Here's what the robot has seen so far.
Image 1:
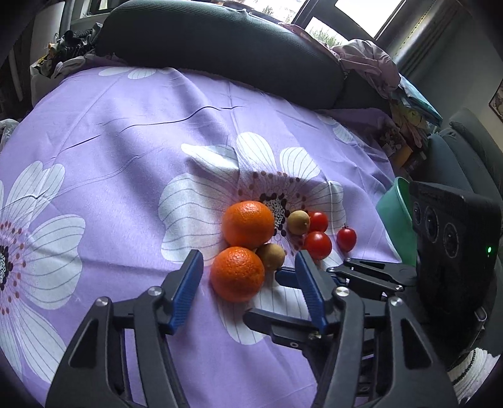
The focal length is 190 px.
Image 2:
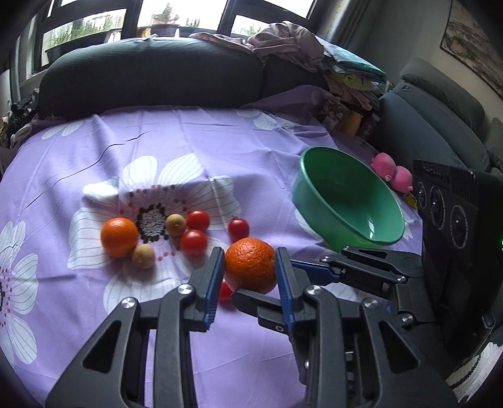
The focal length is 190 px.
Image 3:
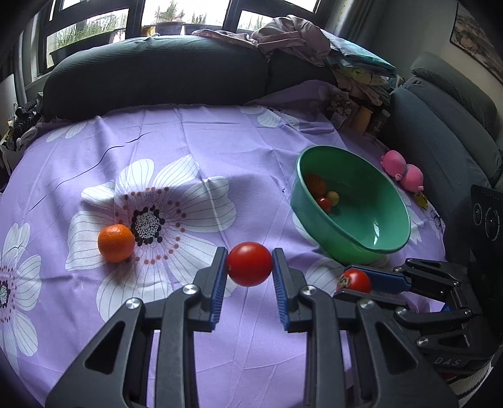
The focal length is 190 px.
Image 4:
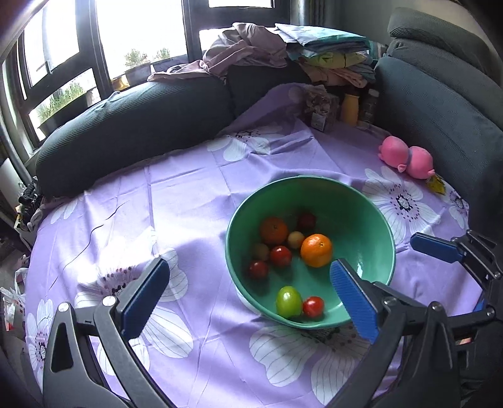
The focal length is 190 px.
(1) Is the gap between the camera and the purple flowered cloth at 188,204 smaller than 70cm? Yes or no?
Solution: Yes.
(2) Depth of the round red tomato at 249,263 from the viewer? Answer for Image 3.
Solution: About 10.4cm.
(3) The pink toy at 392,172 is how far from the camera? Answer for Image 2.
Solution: About 52.2cm.
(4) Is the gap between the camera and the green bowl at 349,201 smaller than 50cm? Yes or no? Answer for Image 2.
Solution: Yes.
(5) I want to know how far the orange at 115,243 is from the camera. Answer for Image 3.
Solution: About 16.1cm.
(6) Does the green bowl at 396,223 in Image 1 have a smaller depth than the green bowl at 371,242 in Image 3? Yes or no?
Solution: Yes.
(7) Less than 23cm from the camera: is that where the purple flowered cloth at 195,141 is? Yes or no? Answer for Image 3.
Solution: No.
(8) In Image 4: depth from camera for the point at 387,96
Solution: About 48.6cm.
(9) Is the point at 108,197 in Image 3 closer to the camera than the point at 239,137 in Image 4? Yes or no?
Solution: Yes.
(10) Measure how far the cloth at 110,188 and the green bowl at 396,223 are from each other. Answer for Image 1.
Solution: About 36.0cm.
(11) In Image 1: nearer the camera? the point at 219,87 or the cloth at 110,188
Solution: The cloth at 110,188.
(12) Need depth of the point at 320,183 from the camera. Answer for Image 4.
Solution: About 27.0cm.
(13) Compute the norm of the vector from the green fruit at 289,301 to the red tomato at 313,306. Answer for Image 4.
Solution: About 3.2cm.
